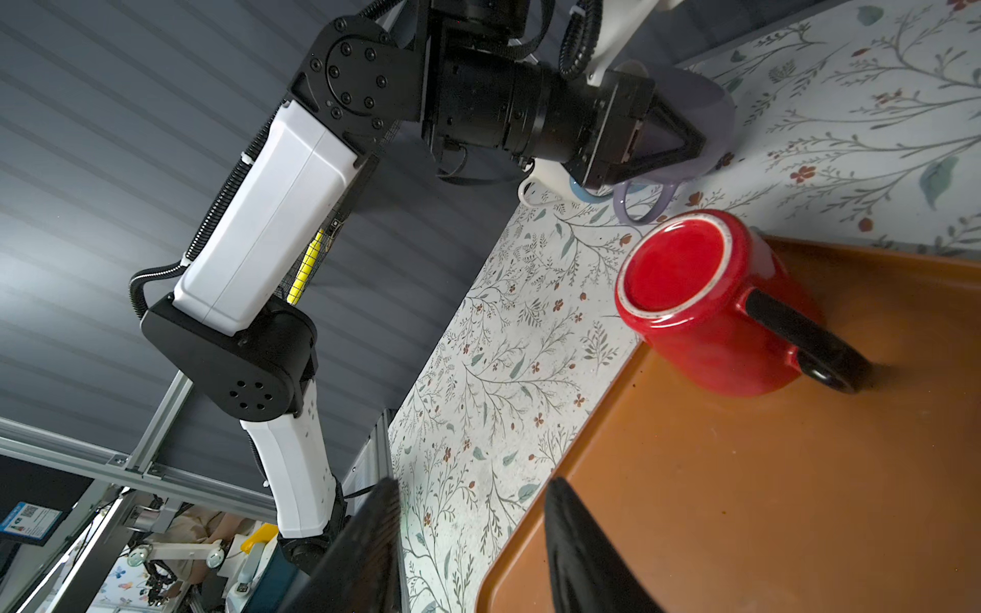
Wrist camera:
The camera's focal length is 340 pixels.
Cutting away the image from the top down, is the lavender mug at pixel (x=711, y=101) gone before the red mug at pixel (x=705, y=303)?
Yes.
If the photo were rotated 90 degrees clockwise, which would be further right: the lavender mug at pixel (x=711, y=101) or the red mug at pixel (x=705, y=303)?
The lavender mug.
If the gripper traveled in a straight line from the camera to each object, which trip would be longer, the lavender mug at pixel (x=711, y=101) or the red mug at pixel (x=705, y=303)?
The lavender mug.
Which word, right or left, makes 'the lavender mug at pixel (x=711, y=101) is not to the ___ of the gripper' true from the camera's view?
Left.
